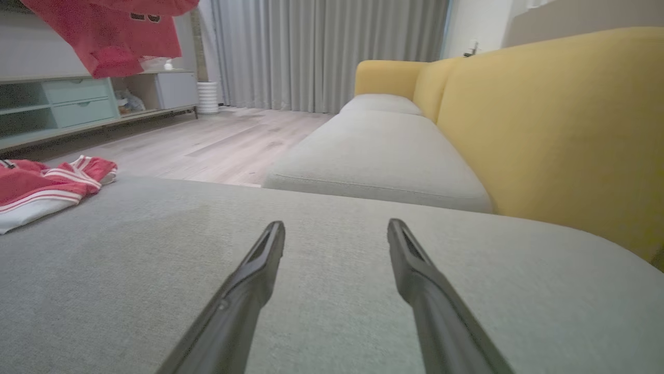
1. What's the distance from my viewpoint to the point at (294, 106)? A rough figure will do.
370 cm
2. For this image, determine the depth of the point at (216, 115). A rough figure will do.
314 cm
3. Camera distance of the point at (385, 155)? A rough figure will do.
67 cm
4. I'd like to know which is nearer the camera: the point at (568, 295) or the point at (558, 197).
The point at (568, 295)
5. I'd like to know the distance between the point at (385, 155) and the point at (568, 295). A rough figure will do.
49 cm
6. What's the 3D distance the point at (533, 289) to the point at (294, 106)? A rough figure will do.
385 cm
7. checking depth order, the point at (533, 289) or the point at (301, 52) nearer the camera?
The point at (533, 289)
